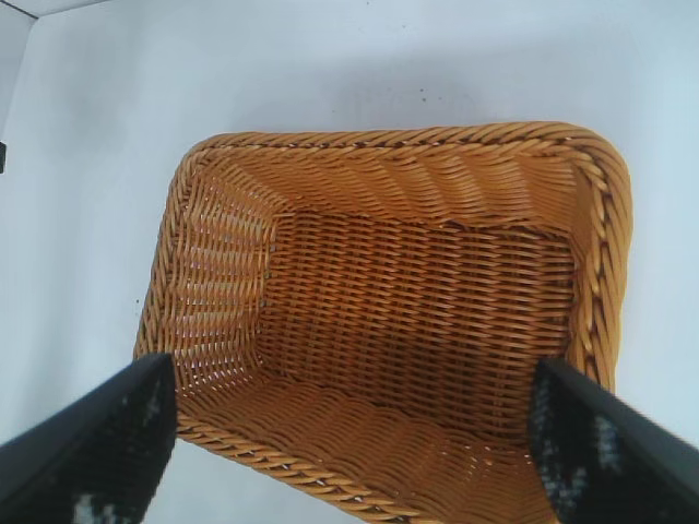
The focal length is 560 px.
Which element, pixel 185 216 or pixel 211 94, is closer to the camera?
pixel 185 216

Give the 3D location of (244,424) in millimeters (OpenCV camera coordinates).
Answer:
(-60, 96, 310)

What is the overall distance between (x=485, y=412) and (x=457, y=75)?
215 mm

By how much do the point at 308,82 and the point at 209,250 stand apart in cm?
16.1

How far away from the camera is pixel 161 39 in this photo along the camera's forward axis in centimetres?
55.2

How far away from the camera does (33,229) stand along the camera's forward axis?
1.946 ft

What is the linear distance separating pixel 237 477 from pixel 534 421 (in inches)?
12.82

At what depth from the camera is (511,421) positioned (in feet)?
1.00

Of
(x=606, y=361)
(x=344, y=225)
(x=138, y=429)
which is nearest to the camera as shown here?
(x=138, y=429)

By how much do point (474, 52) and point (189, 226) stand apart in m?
0.22

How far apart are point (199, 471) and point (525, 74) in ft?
1.17

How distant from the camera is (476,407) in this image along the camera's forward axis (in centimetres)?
31.7

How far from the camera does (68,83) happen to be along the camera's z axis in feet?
2.04

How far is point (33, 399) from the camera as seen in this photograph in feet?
1.76

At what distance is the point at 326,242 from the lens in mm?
393

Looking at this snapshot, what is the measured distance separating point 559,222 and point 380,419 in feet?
0.49

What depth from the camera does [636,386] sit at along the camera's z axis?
0.28 meters

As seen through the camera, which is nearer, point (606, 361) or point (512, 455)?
point (606, 361)

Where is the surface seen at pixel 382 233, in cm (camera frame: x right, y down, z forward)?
(2.0, -1.1, 37.1)

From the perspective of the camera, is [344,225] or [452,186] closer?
[452,186]

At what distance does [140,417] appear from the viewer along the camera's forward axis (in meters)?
0.10

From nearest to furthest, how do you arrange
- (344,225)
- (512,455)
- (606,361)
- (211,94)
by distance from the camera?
(606,361)
(512,455)
(344,225)
(211,94)

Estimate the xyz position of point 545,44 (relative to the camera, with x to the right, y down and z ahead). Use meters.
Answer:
(0.118, -0.127, 0.348)
